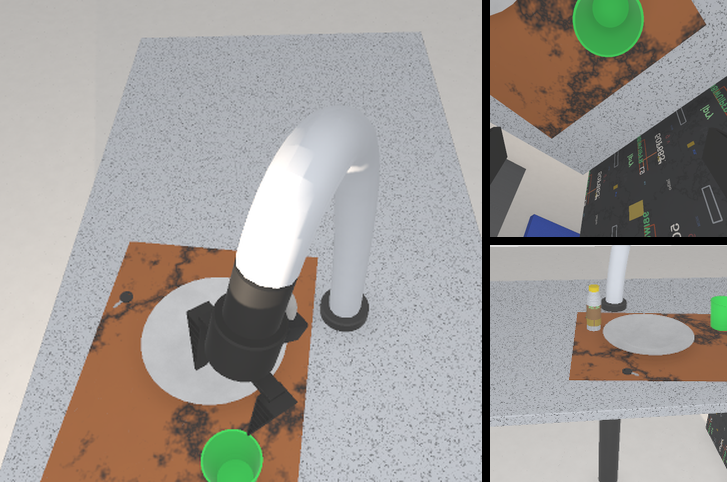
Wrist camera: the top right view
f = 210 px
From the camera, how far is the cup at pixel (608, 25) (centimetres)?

34.6 centimetres.

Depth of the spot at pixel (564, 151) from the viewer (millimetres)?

557 millimetres.

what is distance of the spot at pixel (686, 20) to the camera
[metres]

0.341 metres.

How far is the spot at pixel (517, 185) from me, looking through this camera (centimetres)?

187.5 centimetres.

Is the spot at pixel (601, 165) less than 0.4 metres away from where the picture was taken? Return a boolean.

False

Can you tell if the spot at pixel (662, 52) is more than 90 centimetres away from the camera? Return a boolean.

False

